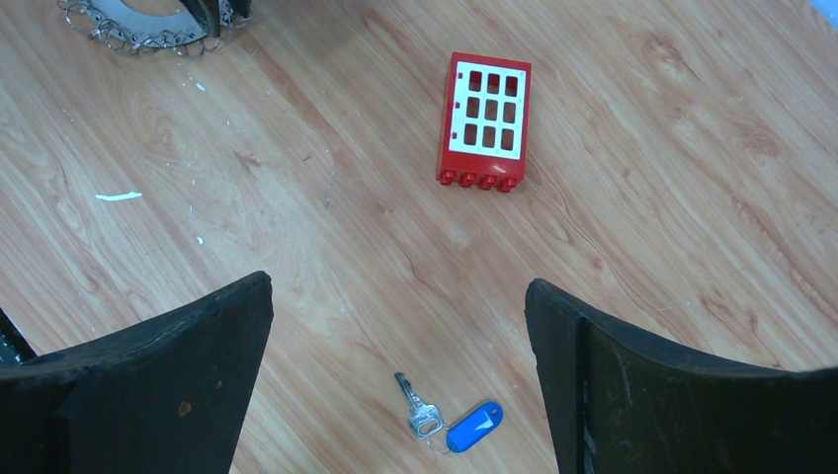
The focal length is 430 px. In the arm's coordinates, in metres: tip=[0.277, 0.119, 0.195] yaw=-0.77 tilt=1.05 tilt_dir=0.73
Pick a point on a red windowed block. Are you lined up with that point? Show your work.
Red windowed block: at (484, 118)
Where the gripper would land if lowered vertically: (381, 297)
Error right in the image ≈ 0.075 m
Error up in the image ≈ 0.133 m
Image right, in the arm's axes = (cos(yaw), sin(yaw)) = (cos(-0.77), sin(-0.77)) = (0.718, -0.696)
Image up, in the arm's axes = (-sin(yaw), cos(yaw)) = (0.696, 0.718)
Move = error right * image right + error up * image up = 0.075 * (0.718, -0.696) + 0.133 * (0.696, 0.718) = (0.146, 0.043) m
Target = tip + move = (0.277, 0.119) + (0.146, 0.043) = (0.423, 0.162) m
Distance to move = sqrt(0.146^2 + 0.043^2) = 0.152 m
Lined up (within 0.02 m)? 0.152 >= 0.02, so no
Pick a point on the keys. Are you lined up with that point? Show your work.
Keys: at (427, 417)
Where the gripper would land if lowered vertically: (381, 297)
Error right in the image ≈ 0.035 m
Error up in the image ≈ -0.090 m
Image right, in the arm's axes = (cos(yaw), sin(yaw)) = (cos(-0.77), sin(-0.77)) = (0.718, -0.696)
Image up, in the arm's axes = (-sin(yaw), cos(yaw)) = (0.696, 0.718)
Move = error right * image right + error up * image up = 0.035 * (0.718, -0.696) + (-0.090) * (0.696, 0.718) = (-0.038, -0.089) m
Target = tip + move = (0.277, 0.119) + (-0.038, -0.089) = (0.239, 0.030) m
Distance to move = sqrt((-0.038)^2 + (-0.089)^2) = 0.097 m
Lined up (within 0.02 m)? 0.097 >= 0.02, so no
